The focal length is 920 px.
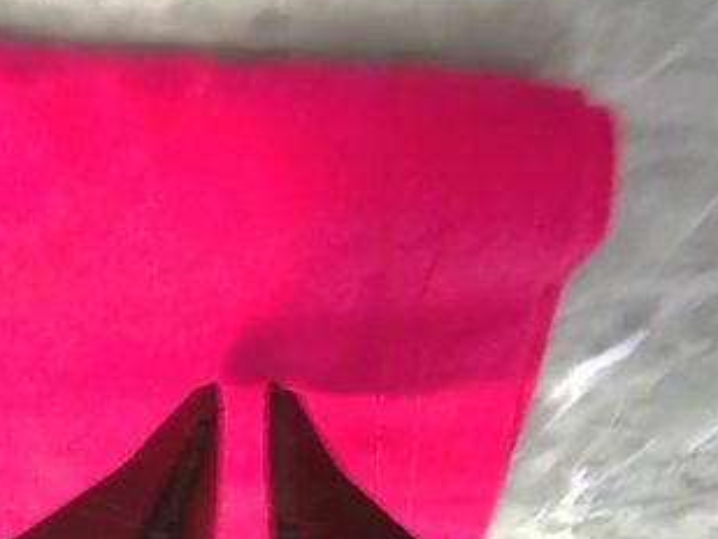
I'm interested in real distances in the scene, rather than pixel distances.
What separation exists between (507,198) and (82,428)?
3.51 inches

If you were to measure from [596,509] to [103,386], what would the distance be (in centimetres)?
10.2

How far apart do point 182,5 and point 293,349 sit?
5.8 centimetres

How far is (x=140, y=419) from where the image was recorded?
0.16 meters

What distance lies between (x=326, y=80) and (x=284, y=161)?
0.038ft

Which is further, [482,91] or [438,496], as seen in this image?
[438,496]

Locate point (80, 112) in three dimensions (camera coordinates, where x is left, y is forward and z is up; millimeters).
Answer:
(35, 113, 20)

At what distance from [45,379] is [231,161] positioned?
0.198 feet

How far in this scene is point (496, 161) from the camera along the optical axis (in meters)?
0.12

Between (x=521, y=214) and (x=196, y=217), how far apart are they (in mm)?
44

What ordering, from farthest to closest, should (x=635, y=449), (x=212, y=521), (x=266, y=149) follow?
(x=635, y=449) → (x=212, y=521) → (x=266, y=149)

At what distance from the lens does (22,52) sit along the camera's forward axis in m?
0.11

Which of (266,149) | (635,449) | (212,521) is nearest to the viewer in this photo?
(266,149)

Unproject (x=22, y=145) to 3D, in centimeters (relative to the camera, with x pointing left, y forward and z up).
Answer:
(4.4, 11.5, 1.6)

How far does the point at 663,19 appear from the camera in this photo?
119mm

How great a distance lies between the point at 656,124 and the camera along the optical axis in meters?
0.13

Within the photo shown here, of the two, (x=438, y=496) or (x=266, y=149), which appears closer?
(x=266, y=149)

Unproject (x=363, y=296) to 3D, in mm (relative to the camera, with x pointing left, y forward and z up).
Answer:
(0, 138, -4)

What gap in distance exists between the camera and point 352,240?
130 mm

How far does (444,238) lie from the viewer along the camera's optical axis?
128 millimetres

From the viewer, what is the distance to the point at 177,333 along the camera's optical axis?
146 millimetres

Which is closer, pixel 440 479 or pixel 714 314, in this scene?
pixel 714 314

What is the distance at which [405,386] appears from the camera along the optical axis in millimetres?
156
